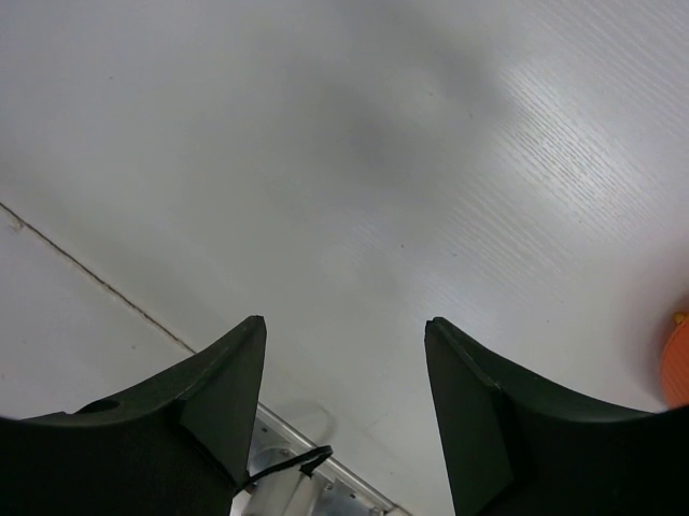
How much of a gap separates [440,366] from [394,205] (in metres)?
0.21

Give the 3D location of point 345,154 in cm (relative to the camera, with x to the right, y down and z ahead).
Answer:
(-0.6, -8.2, 31.9)

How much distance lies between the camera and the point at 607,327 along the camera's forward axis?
12.69 inches

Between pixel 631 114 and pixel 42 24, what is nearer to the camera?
pixel 631 114

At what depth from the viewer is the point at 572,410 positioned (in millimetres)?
67

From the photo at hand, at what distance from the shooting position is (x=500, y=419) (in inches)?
3.03

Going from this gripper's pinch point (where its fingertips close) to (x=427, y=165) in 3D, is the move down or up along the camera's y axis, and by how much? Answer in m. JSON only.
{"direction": "up", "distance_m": 0.093}

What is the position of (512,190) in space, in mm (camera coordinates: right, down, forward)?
(114, -52, 300)

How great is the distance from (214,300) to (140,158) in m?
0.14

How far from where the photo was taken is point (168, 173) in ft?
1.19

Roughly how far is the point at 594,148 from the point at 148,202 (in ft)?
1.18

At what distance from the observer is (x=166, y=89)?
1.093 feet

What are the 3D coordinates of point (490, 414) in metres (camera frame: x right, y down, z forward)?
(0.027, 0.029, 0.082)

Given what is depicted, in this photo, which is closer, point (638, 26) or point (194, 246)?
point (638, 26)

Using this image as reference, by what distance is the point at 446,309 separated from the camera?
0.35 m

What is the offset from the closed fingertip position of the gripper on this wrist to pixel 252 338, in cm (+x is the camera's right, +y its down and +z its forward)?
(-2.7, 0.1, -2.2)

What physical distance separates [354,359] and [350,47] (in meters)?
0.26

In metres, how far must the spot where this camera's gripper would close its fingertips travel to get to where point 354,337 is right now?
0.24

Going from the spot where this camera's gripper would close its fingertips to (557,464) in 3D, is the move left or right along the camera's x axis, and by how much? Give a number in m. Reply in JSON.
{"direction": "right", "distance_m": 0.031}

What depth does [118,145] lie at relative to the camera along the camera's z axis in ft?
1.19

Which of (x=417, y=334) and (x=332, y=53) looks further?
(x=417, y=334)

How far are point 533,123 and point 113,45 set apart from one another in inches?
12.67

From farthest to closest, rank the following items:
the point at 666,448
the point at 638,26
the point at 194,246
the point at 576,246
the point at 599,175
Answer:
1. the point at 194,246
2. the point at 576,246
3. the point at 599,175
4. the point at 638,26
5. the point at 666,448

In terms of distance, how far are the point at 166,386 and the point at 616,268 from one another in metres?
0.32

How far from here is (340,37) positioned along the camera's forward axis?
288 millimetres

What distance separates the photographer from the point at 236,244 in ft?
1.23

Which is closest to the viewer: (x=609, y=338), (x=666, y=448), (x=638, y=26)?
(x=666, y=448)
